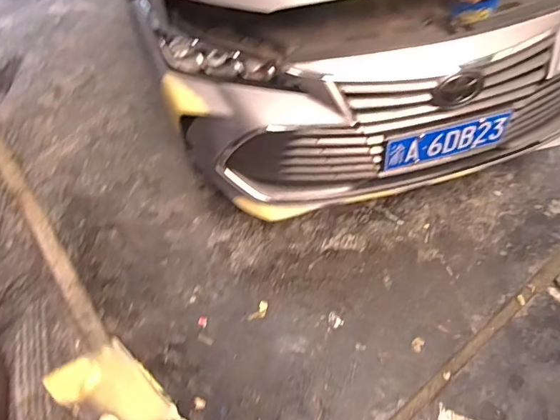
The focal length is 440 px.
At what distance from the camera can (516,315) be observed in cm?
149.7

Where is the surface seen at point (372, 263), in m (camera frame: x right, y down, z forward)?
(0.357, 0.206, 1.661)

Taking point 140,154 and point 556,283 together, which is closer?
point 556,283

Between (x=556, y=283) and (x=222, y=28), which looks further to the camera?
(x=556, y=283)

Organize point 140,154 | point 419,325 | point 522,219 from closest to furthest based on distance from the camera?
point 419,325
point 522,219
point 140,154

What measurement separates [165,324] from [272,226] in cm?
55.8

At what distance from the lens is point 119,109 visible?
2389 millimetres

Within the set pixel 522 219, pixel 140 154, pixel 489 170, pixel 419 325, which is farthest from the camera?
pixel 140 154

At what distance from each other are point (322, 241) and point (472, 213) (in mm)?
627

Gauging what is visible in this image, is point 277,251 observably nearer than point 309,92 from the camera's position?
No

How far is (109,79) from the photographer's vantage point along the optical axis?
8.333 feet

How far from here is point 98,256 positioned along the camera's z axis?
1.815 m

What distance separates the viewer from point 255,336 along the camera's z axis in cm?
154.8

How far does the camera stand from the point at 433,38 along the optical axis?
1.261m

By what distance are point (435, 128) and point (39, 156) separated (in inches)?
72.52

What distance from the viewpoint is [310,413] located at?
137.7 centimetres

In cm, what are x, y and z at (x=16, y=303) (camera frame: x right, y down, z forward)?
(-98.5, 35.5, 171.3)

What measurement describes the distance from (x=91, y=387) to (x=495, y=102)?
1.340 m

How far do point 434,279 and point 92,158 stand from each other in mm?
1659

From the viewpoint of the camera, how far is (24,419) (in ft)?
4.698

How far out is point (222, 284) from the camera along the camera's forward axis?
167.6 cm

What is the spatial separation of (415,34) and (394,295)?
890 mm

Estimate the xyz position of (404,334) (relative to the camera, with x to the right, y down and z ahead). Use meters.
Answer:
(0.433, 0.434, 1.488)
